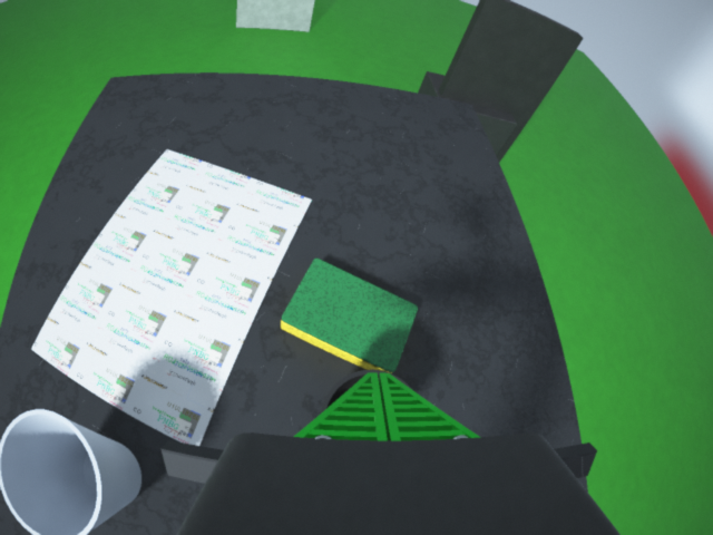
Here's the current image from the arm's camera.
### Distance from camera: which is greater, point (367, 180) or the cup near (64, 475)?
point (367, 180)

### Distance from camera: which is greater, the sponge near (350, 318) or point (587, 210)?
point (587, 210)

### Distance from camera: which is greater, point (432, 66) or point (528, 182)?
point (432, 66)

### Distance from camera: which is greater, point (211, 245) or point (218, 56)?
point (218, 56)

